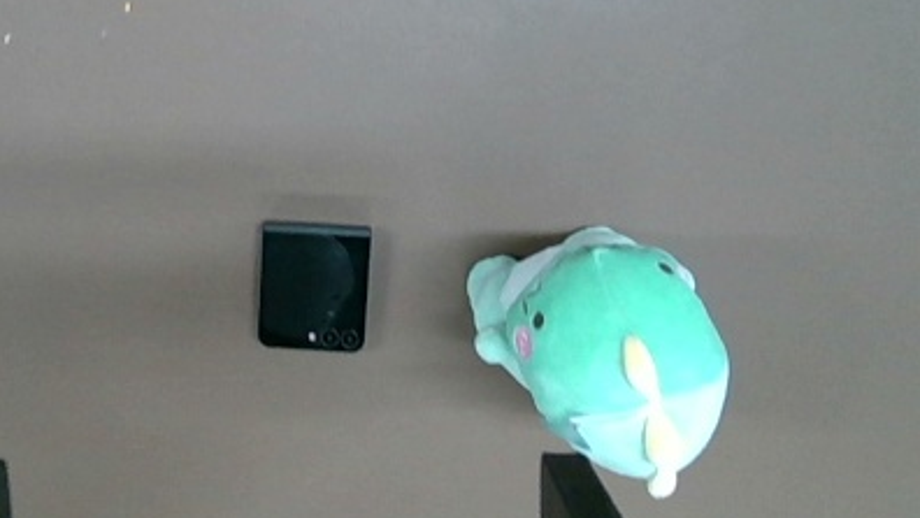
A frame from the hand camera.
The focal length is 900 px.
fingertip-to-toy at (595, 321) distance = 288 mm.
